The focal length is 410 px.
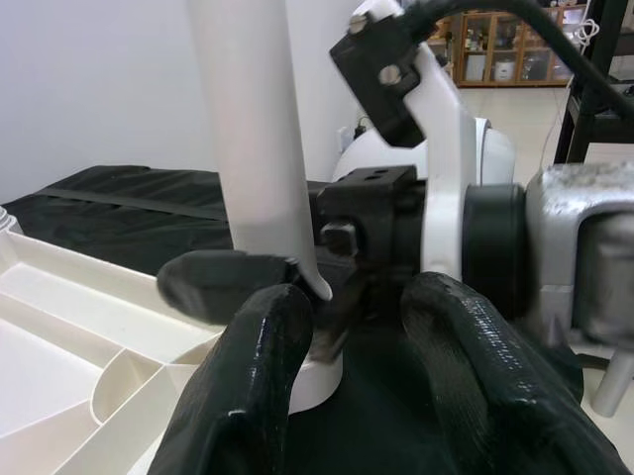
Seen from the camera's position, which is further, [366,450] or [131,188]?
[131,188]

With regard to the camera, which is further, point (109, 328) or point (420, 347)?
point (109, 328)

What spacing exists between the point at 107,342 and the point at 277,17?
19.8 cm

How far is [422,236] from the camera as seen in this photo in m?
0.13

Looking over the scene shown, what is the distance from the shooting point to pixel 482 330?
0.222 feet

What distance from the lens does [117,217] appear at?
463mm

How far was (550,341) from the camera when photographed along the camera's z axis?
11.6 cm

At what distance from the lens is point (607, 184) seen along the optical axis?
4.20 inches

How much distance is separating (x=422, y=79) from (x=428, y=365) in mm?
90

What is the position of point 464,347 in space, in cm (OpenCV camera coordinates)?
(2.4, 1.9, 6.8)

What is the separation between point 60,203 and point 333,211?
20.13 inches

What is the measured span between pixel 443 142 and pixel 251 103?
2.63 inches

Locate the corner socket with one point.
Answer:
(317, 371)

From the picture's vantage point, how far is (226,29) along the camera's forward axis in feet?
0.43

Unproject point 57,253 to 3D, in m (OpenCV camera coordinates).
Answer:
(-0.208, 0.013, 0.316)

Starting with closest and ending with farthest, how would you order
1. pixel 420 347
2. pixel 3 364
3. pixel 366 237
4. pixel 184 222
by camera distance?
pixel 420 347 → pixel 366 237 → pixel 3 364 → pixel 184 222

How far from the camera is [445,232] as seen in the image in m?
0.12

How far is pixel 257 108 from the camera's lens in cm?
14.1
